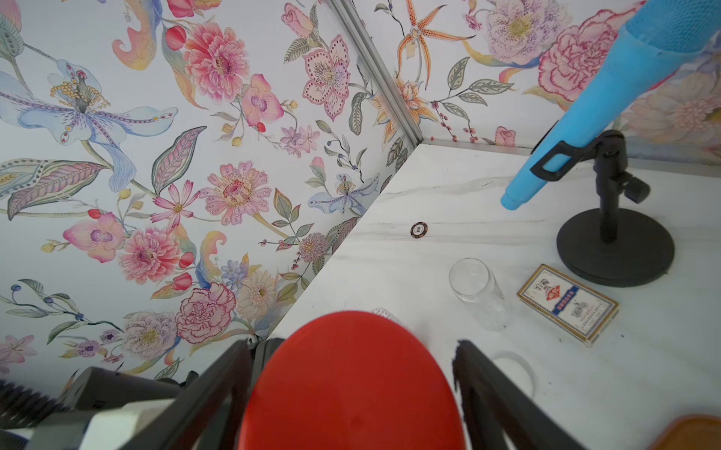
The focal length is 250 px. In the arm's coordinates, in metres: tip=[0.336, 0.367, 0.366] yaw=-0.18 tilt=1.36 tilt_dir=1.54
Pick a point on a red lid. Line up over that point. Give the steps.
Red lid: pixel (352, 389)
Spot straight below the gripper: (353, 359)
Gap right in the image ≈ 0.010 m
Gap up in the image ≈ -0.014 m
Image right, in the arm's axes = (cos(yaw), sin(yaw)) = (cos(-0.18), sin(-0.18)) = (0.984, -0.179)
Image up, in the arm's axes = (-sin(yaw), cos(yaw)) = (0.179, 0.984)
Move = gap right * image right + gap up * image up = 0.010 * (0.984, -0.179) + (-0.014) * (0.179, 0.984) = (0.007, -0.016) m
New position = tip + move = (0.336, 0.367) + (0.007, -0.016) = (0.343, 0.351) m
Length of the move = sqrt(0.007^2 + (-0.016)^2) = 0.017 m
Lined up already (within 0.02 m)? 0.017 < 0.02, so yes
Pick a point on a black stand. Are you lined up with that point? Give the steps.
Black stand: pixel (614, 250)
Spot straight below the gripper: (353, 359)
Gap right in the image ≈ 0.196 m
Gap up in the image ≈ 0.188 m
Image right, in the arm's axes = (cos(yaw), sin(yaw)) = (cos(-0.18), sin(-0.18)) = (0.984, -0.179)
Image up, in the arm's axes = (-sin(yaw), cos(yaw)) = (0.179, 0.984)
Move = gap right * image right + gap up * image up = 0.196 * (0.984, -0.179) + 0.188 * (0.179, 0.984) = (0.227, 0.150) m
New position = tip + move = (0.336, 0.367) + (0.227, 0.150) = (0.563, 0.517) m
Length of the move = sqrt(0.227^2 + 0.150^2) = 0.272 m
Lined up (within 0.02 m)? 0.272 >= 0.02, so no
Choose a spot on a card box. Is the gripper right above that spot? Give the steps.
Card box: pixel (567, 304)
Spot straight below the gripper: (353, 359)
Gap right in the image ≈ 0.117 m
Gap up in the image ≈ 0.141 m
Image right, in the arm's axes = (cos(yaw), sin(yaw)) = (cos(-0.18), sin(-0.18)) = (0.984, -0.179)
Image up, in the arm's axes = (-sin(yaw), cos(yaw)) = (0.179, 0.984)
Move = gap right * image right + gap up * image up = 0.117 * (0.984, -0.179) + 0.141 * (0.179, 0.984) = (0.140, 0.118) m
New position = tip + move = (0.336, 0.367) + (0.140, 0.118) = (0.476, 0.485) m
Length of the move = sqrt(0.140^2 + 0.118^2) = 0.183 m
Lined up (within 0.02 m)? 0.183 >= 0.02, so no
